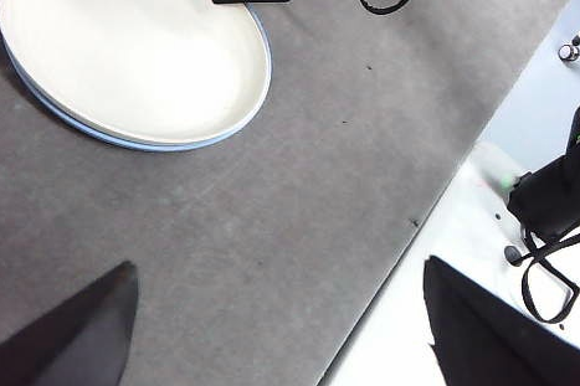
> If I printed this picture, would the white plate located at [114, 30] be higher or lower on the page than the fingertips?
Higher.
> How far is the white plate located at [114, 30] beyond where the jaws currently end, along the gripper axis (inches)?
13.3 in.
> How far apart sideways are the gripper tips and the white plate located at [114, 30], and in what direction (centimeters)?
13.2 cm left.
